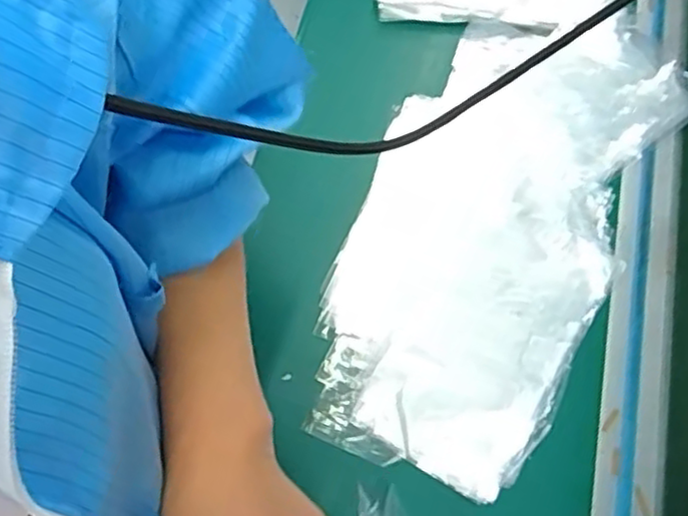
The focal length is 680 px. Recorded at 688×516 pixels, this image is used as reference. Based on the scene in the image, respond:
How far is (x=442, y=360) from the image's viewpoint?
506 mm

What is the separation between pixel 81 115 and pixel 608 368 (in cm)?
44.2

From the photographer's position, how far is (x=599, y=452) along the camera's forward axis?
485 mm

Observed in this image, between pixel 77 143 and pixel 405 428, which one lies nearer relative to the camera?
pixel 77 143

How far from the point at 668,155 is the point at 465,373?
0.266 meters

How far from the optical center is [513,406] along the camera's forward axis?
1.604ft

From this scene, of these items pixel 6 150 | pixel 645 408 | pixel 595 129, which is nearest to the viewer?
pixel 6 150

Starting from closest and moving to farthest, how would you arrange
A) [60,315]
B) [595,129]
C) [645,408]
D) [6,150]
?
[6,150]
[60,315]
[645,408]
[595,129]

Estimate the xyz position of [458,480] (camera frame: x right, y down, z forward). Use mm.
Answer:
(78, 153, 473)

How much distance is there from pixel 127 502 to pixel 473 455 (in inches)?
10.95

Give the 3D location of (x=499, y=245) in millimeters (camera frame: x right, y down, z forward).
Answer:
(120, -9, 534)

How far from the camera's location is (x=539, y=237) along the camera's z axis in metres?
0.541

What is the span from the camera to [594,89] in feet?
1.953

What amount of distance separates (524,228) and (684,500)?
223mm

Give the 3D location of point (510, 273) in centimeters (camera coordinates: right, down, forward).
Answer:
(12.7, 1.2, 52.7)

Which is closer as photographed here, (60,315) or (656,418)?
(60,315)

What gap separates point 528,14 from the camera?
619 millimetres

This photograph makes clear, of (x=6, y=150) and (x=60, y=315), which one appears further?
(x=60, y=315)

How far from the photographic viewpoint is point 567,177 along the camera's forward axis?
0.563 meters

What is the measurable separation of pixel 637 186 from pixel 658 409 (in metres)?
0.182

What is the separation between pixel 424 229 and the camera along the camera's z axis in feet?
1.766

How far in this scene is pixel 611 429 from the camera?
492 millimetres

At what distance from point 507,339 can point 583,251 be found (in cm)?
9.5
